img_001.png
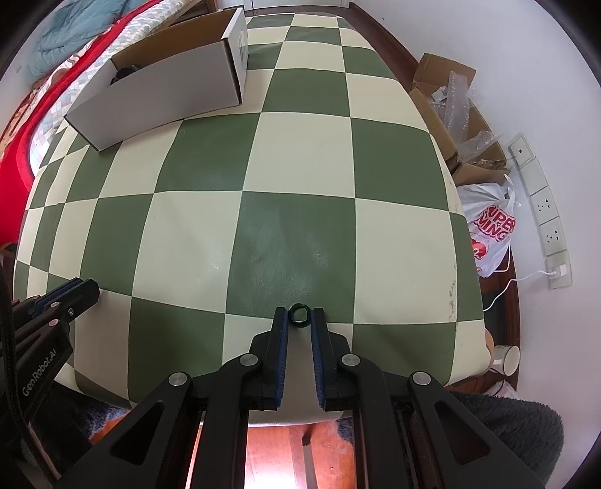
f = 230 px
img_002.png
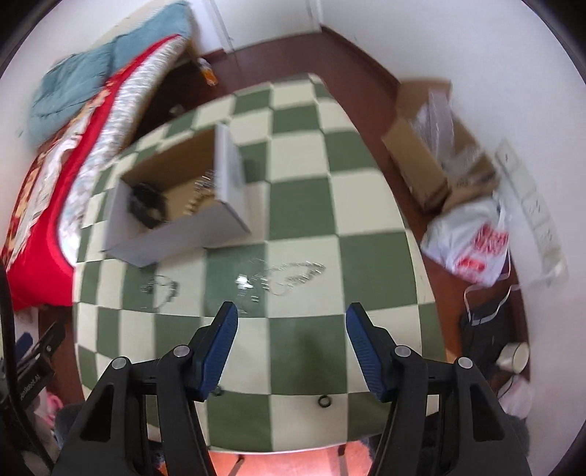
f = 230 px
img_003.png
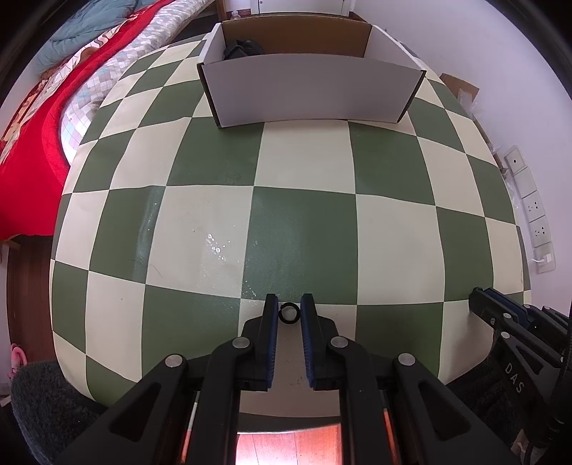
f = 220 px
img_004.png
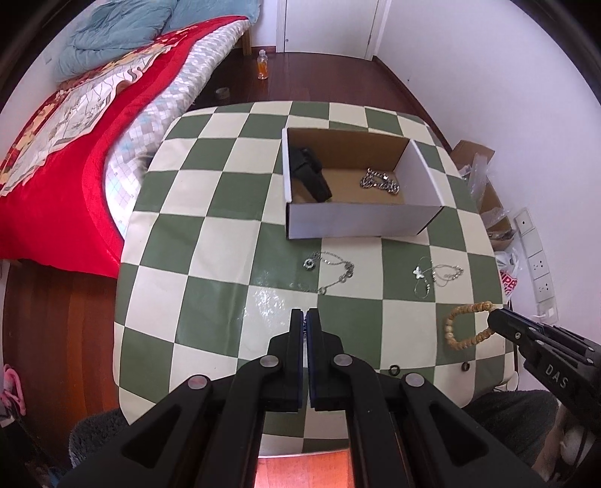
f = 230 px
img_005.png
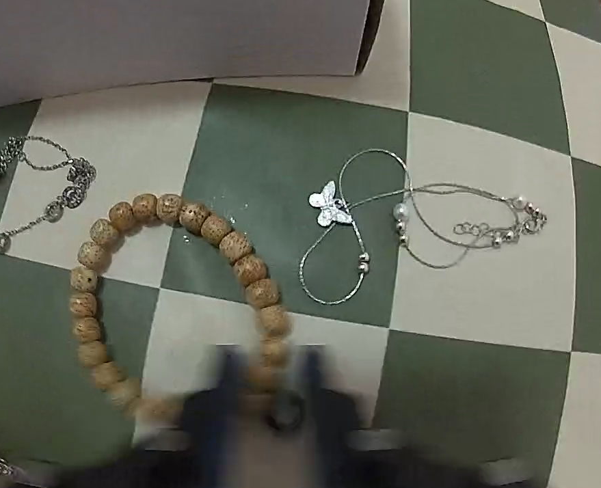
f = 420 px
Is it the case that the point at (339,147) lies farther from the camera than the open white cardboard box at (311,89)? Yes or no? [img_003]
yes

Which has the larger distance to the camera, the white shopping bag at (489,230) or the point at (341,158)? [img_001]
the white shopping bag at (489,230)

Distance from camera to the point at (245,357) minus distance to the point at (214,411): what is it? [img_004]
~15.7 centimetres

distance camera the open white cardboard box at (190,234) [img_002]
~22.4 centimetres

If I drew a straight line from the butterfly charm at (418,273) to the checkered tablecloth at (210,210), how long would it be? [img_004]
~28.3 centimetres

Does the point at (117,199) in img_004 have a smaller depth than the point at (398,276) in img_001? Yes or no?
no

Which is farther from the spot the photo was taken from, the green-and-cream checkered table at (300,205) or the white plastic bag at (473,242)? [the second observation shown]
the white plastic bag

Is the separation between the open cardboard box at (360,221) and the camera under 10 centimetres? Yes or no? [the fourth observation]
no

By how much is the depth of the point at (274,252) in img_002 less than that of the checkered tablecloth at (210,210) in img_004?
4.1 centimetres

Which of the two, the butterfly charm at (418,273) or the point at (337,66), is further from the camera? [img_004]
the point at (337,66)

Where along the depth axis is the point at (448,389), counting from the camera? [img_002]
~5.3 centimetres

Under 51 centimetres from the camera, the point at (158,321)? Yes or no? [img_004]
yes

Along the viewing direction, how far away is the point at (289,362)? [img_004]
~8.2 centimetres

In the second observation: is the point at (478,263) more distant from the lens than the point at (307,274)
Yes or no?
yes

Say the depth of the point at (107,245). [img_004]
~34.3 centimetres

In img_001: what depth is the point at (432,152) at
~16.1 centimetres

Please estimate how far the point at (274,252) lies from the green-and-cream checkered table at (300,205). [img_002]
~6.3 centimetres

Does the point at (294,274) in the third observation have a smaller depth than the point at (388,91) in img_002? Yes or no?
yes

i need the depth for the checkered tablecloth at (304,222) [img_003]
~15.2 centimetres

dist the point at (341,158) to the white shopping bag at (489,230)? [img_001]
~51.0 centimetres

